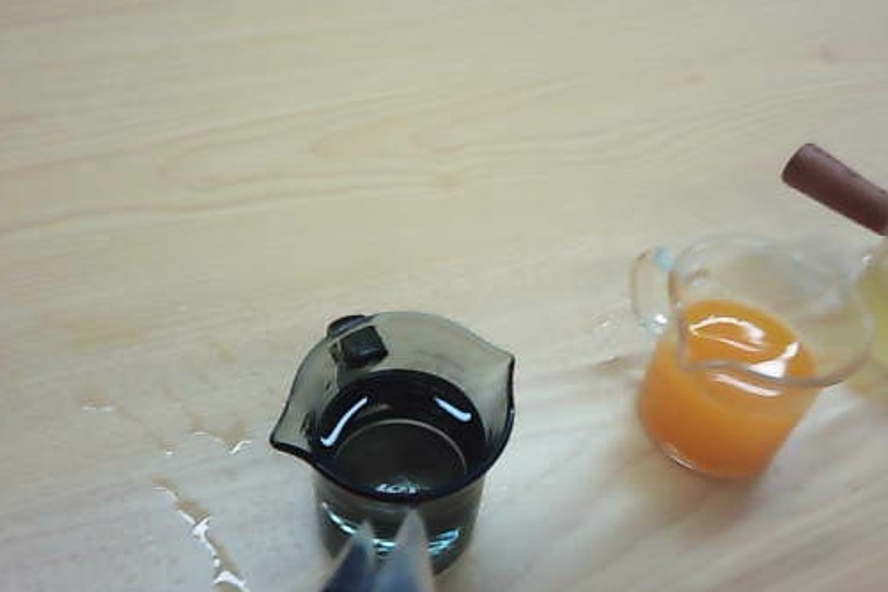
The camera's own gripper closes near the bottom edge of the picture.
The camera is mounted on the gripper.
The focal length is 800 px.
<question>How much approach distance remains between the fingertips and the smoky measuring cup near column 394, row 436?
(A) 11.7 cm
(B) 18.6 cm</question>
<answer>(A)</answer>
